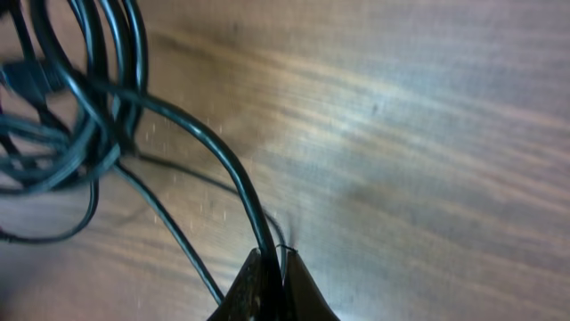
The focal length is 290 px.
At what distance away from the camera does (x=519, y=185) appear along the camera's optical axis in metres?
0.174

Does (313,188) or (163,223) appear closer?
(313,188)

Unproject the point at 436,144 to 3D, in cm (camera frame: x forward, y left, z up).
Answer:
(18.7, -10.0, 1.0)

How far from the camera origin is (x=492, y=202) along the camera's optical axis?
17.9cm

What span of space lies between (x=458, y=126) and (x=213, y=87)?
0.178 metres

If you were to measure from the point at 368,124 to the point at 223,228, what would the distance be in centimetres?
13.8

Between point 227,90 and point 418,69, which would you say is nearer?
point 418,69

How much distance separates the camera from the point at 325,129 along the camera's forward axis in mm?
207

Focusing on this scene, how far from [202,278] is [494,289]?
0.211m

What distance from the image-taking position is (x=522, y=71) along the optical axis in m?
0.172

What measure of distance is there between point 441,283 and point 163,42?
280mm

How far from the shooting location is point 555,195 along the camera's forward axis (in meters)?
0.169

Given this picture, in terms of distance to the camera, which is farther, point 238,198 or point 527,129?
point 238,198

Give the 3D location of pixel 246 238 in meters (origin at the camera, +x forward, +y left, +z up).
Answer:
(0.229, 0.029, -0.063)

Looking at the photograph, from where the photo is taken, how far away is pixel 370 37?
196mm

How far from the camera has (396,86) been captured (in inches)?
7.57

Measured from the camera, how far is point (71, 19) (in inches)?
10.69
